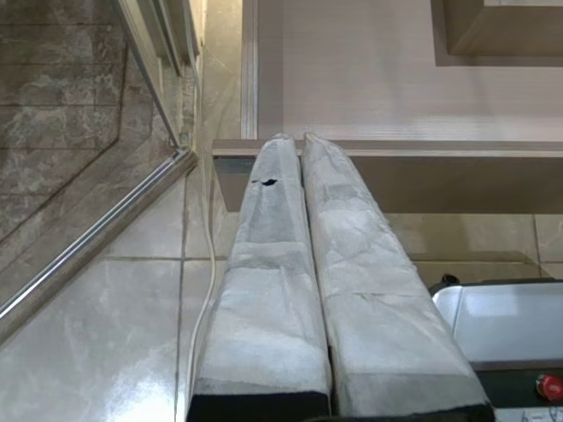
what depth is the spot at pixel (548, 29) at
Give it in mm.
620

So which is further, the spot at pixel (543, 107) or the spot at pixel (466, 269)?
spot at pixel (466, 269)

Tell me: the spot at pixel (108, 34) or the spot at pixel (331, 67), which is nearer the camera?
spot at pixel (331, 67)

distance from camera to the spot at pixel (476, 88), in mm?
673

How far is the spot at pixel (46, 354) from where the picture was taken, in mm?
797

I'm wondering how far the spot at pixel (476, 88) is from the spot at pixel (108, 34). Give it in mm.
587

